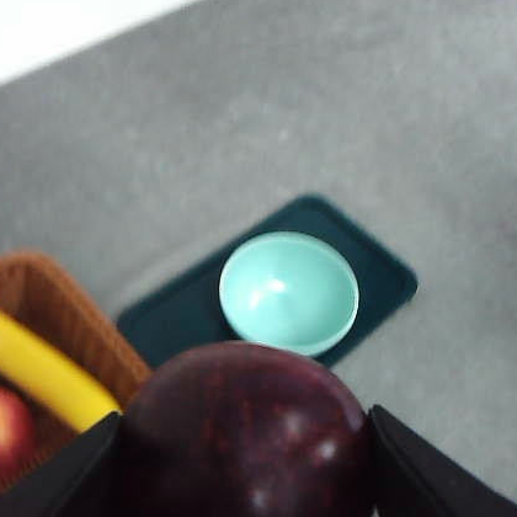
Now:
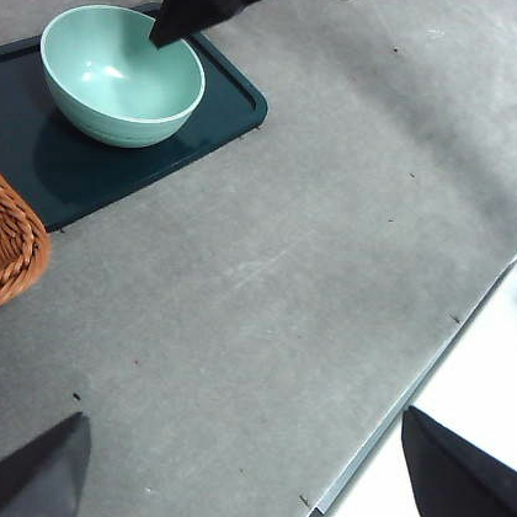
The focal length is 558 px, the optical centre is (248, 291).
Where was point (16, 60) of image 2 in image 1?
[194, 286]
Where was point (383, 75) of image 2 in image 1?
out of view
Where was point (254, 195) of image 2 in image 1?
[413, 379]
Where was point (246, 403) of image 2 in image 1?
out of view
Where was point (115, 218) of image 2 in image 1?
hidden
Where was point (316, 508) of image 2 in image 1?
out of view
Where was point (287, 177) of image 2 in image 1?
[444, 353]
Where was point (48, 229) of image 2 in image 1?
hidden
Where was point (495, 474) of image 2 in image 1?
on the gripper
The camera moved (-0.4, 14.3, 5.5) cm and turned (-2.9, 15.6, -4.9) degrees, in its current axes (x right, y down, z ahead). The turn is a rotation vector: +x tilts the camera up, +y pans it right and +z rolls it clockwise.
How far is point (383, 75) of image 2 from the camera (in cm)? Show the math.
Same point in image 1: out of view, so can't triangulate
Depth ≈ 63.6 cm
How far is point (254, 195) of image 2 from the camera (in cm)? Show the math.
Same point in image 1: (413, 379)
Lens distortion: small
Corrected for the turn = (413, 379) rotated by (2.9, -15.6, 4.9) degrees = (250, 354)
Disparity in y = 354 − 195 = 159 px
Pixels from centre = 354 − 291 = 63 px
Depth = (focal length × move down − pixels from centre × move ahead) / disparity = (558 × 14.3 − 63 × 5.5) / 159 = (7979.4 − 346.5) / 159 = 7632.9 / 159 = 48.0 cm
